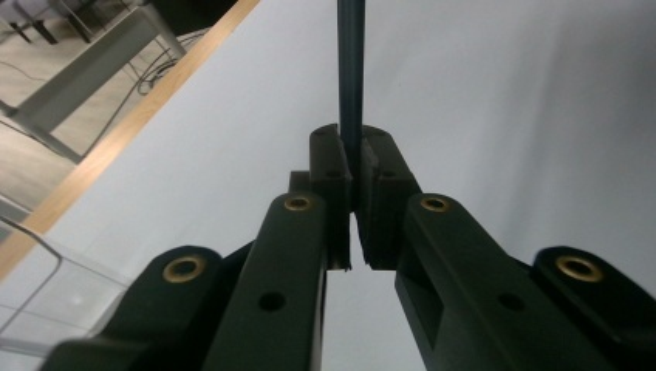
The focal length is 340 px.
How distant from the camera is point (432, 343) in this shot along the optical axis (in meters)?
0.07

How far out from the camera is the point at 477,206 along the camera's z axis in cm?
20.6

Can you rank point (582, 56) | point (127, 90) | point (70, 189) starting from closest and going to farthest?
point (582, 56) < point (70, 189) < point (127, 90)

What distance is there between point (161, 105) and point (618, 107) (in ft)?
1.57

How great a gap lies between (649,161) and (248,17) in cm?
47.3

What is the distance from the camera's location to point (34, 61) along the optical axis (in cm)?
301.4

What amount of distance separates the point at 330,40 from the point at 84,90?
1629mm

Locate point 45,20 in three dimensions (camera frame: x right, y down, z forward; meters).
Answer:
(-2.657, -1.556, 3.144)

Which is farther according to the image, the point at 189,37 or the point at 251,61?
the point at 189,37

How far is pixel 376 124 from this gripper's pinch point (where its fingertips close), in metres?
0.18

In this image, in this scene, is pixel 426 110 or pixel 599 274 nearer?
pixel 599 274

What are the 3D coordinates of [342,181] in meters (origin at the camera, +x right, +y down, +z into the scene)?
(0.004, -0.001, 0.081)

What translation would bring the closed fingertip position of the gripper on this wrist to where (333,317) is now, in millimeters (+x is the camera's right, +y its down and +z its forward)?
(-1, 81, 86)

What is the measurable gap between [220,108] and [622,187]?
1.123ft

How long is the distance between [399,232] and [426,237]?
1.9cm

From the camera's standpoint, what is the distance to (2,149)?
2.19 m

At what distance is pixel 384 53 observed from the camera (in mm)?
327

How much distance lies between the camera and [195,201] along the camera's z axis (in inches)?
11.34

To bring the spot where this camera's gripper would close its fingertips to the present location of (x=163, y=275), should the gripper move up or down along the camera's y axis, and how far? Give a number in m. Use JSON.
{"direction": "down", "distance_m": 0.020}

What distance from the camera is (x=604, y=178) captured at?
0.19 m

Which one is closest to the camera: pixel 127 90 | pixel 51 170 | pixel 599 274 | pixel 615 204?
pixel 599 274

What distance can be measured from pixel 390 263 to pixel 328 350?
0.12 m

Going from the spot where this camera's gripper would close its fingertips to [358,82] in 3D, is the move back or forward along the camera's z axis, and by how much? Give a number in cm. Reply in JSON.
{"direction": "back", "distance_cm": 2.4}

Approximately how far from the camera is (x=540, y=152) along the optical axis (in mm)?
214

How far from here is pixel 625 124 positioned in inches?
8.13

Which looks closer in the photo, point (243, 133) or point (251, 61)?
point (243, 133)

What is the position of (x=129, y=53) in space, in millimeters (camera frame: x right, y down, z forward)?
(-994, -664, 1667)
